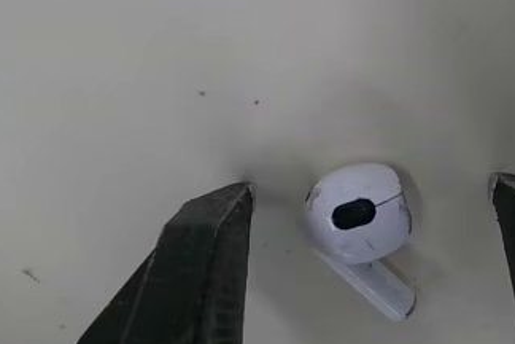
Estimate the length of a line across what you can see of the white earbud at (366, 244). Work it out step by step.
True span ~ 1.6 cm
Opposite edges: (324, 257), (411, 232)
Span in the image = sqrt((411 - 324)**2 + (257 - 232)**2) = 91 px
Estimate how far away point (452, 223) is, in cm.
10.6
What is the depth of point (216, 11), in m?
0.095
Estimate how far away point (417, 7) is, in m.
0.093
